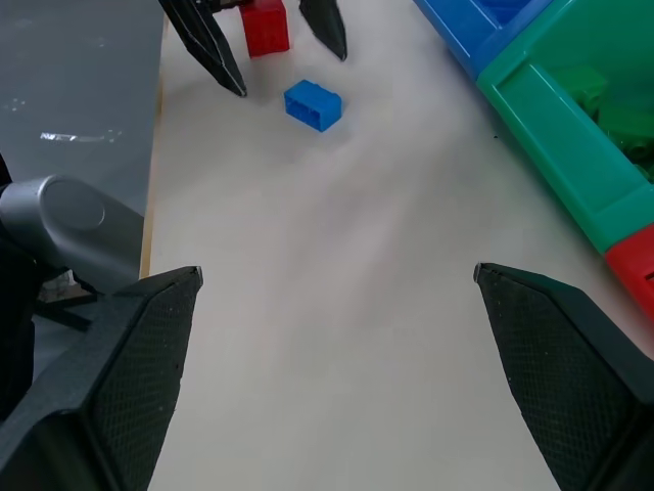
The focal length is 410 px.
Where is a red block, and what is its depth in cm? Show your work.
Position in the image: (265, 26)
Opposite edges: (245, 31), (287, 22)
Apparent size = sqrt((287 - 245)**2 + (31 - 22)**2) = 43 px
Physical size ~ 3.1 cm
Distance from the camera = focal length * physical size / apparent size = 410 * 3.1 / 43 = 29.6 cm
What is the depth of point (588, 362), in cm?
6.3
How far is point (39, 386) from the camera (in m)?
0.056
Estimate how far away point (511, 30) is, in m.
0.216
